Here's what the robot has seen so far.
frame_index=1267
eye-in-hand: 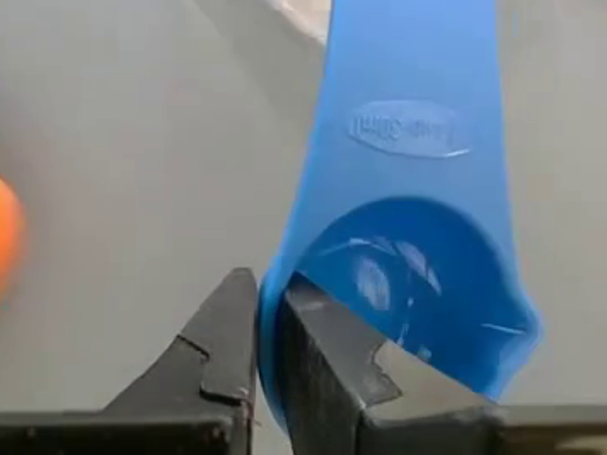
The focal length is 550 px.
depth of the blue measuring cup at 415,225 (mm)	112
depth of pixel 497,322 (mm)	114
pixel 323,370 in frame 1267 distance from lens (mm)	72
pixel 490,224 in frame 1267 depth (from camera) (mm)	107
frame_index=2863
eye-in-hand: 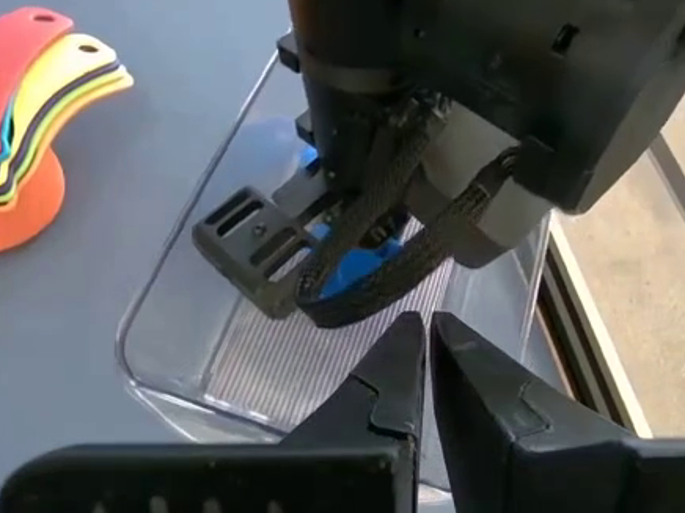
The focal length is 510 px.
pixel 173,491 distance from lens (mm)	35
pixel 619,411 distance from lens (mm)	287
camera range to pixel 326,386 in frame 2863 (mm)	277
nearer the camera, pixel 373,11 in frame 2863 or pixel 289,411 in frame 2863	pixel 373,11 in frame 2863
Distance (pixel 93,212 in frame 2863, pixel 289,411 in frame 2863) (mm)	166
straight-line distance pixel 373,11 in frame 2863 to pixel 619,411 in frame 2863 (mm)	268
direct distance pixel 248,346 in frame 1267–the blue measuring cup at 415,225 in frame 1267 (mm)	50
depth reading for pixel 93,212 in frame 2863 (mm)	314
